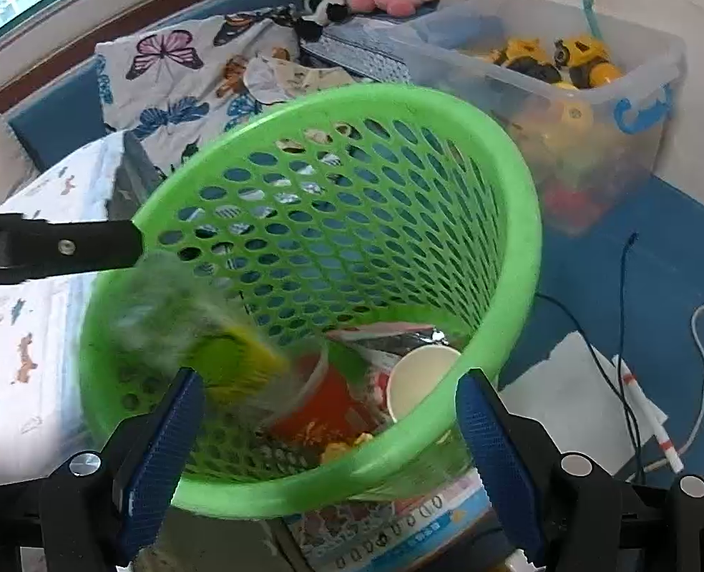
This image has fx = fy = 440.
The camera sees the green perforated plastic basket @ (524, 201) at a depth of 0.17 meters.
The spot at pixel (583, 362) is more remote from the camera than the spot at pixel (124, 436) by 0.37 meters.
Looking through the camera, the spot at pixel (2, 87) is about 1.31 meters away.
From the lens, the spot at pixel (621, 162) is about 0.53 meters away.
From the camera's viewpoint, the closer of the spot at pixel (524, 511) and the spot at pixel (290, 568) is the spot at pixel (524, 511).
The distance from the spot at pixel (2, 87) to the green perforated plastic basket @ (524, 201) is 2.11 meters.
